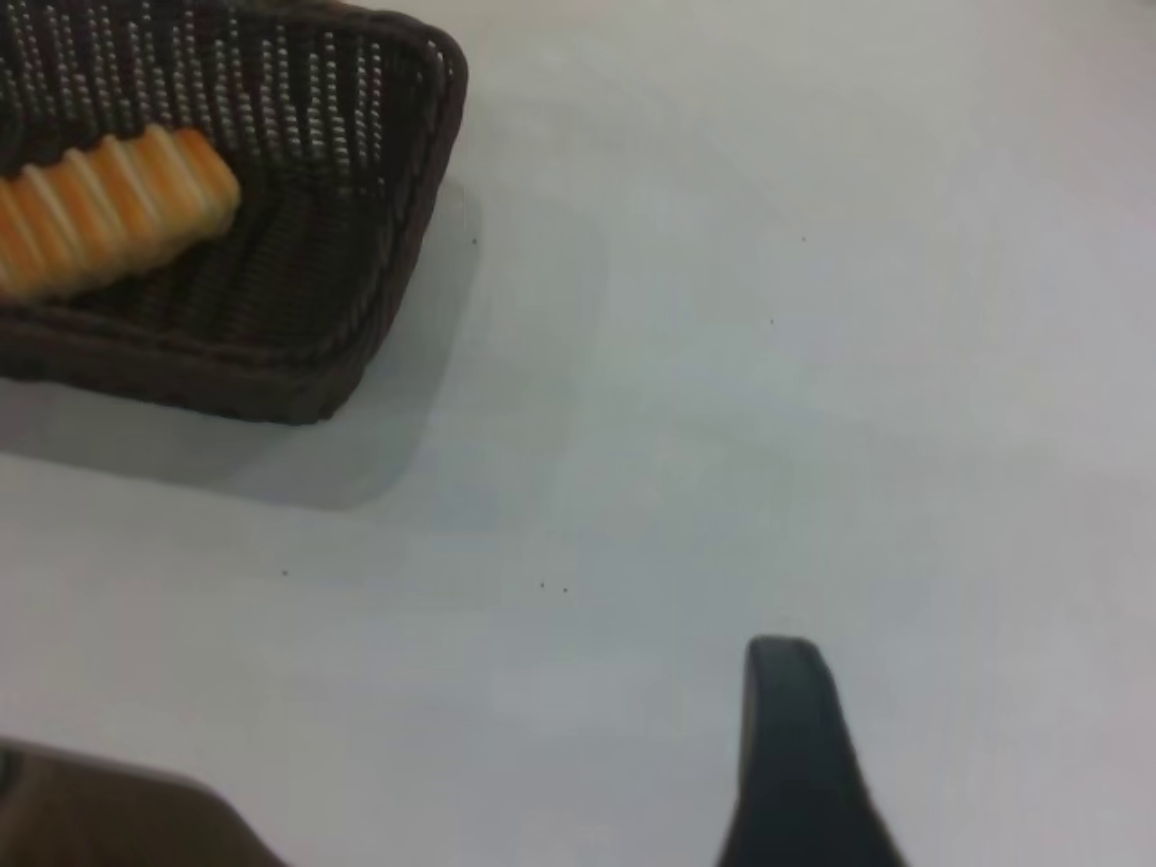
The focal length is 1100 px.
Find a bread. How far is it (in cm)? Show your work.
Location: (109, 215)
Opposite edges: (88, 150), (129, 273)
Size in the image = √((129 - 88)² + (273 - 150)²) = 130 px
Real size ≈ 5.6 cm
Distance = focal length × real size / size in the image = 1100 × 5.6 / 130 = 47.4 cm
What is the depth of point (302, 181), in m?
0.551
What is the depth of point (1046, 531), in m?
0.487
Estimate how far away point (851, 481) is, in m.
0.494
